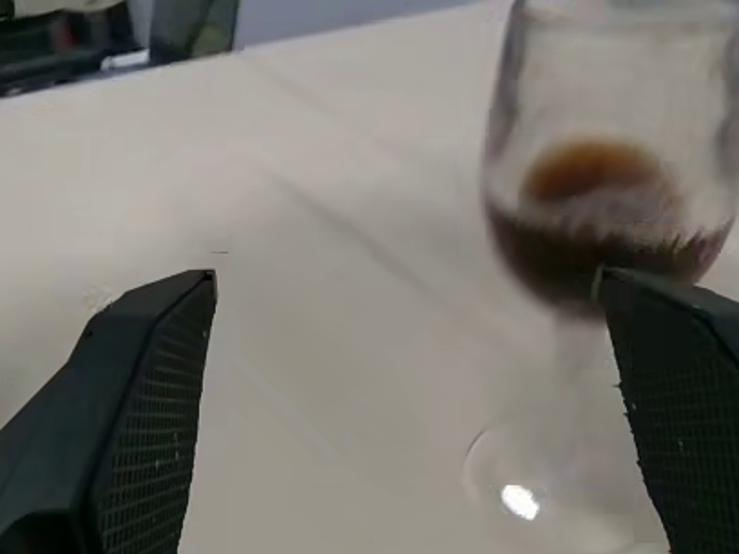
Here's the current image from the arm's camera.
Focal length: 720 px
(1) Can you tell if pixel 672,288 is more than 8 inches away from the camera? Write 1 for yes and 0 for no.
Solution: 0
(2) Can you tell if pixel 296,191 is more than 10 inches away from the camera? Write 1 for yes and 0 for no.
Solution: 1
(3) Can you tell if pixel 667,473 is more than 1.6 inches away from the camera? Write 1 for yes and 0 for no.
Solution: 1
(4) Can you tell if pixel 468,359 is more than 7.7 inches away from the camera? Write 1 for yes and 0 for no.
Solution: 1
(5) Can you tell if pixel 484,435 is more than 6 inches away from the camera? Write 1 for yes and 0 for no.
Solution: 1
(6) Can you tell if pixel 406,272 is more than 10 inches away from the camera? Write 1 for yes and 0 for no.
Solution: 1
